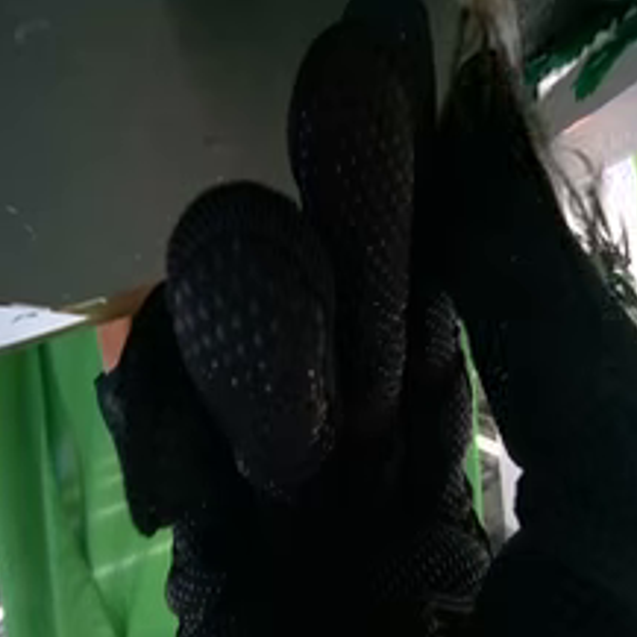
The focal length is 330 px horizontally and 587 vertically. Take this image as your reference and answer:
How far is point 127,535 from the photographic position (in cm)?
129.3

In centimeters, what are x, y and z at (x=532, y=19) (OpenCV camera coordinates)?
(8.7, -6.8, 13.1)

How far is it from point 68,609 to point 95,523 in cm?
18.7

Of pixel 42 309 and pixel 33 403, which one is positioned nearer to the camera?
pixel 42 309

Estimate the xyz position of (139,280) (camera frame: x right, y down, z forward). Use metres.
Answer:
(-0.153, -0.019, 0.286)

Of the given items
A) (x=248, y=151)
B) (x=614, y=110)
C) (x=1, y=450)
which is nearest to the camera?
(x=248, y=151)

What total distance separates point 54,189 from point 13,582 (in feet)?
4.996

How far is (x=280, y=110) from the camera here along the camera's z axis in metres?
0.145

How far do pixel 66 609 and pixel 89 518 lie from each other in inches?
7.66

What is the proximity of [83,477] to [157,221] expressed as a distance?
135.7 centimetres

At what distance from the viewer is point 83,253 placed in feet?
0.675

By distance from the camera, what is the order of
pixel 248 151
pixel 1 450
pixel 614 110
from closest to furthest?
pixel 248 151
pixel 614 110
pixel 1 450

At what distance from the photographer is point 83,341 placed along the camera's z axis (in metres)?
1.226

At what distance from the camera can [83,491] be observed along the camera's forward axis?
1245mm

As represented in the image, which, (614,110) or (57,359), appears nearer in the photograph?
(614,110)

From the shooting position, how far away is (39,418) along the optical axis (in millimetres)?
1199

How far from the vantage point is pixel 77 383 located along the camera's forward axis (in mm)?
1228

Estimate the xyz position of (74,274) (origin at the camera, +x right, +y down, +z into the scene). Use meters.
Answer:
(-0.170, -0.017, 0.232)

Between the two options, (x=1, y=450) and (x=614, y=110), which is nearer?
(x=614, y=110)

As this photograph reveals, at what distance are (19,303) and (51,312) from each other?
1.98 inches

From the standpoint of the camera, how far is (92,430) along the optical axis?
1248mm

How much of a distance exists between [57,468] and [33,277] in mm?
1309

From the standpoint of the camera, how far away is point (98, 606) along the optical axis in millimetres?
1262
